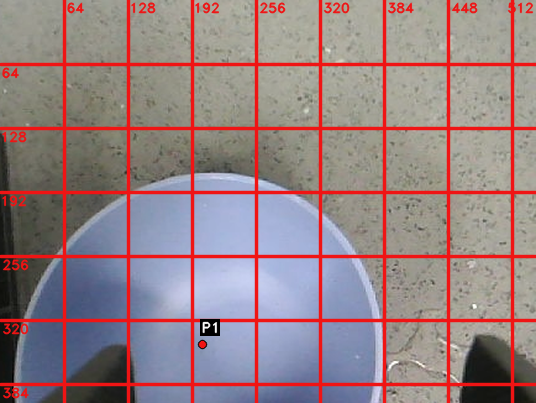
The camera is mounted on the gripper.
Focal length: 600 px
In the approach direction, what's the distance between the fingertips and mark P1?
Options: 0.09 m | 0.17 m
0.17 m
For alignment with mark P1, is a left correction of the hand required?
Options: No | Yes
Yes
